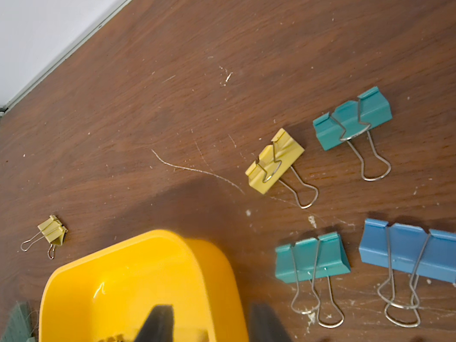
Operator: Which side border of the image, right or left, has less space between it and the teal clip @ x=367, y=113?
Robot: Right
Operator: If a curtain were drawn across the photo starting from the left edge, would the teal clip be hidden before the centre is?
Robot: No
